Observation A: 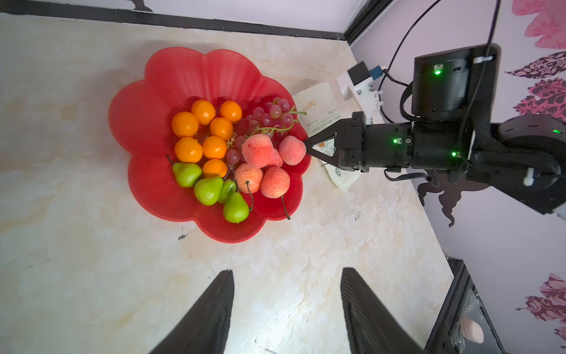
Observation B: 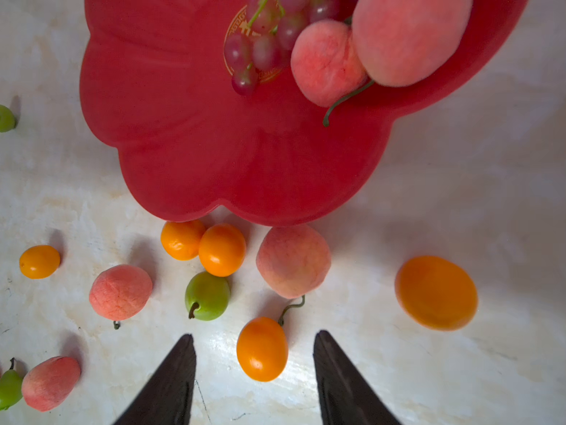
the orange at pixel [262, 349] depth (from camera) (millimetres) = 144
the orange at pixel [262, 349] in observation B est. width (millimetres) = 32
